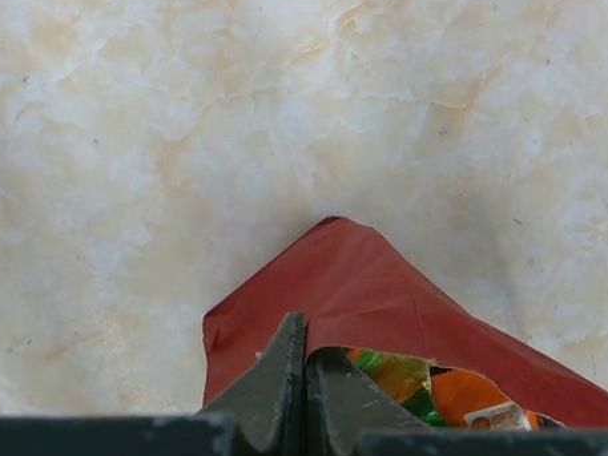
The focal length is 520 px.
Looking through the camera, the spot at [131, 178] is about 0.346 m away.
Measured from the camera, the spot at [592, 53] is 0.361 m away.
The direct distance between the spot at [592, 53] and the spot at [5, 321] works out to 0.440 m.
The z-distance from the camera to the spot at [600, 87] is 0.363 m.
